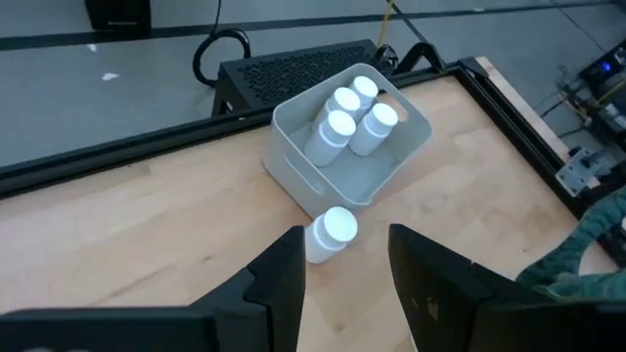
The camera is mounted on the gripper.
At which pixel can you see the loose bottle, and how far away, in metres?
(330, 234), 0.30 meters
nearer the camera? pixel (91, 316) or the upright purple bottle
This photo doesn't show any upright purple bottle.
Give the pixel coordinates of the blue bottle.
I don't see the blue bottle anywhere in the frame.
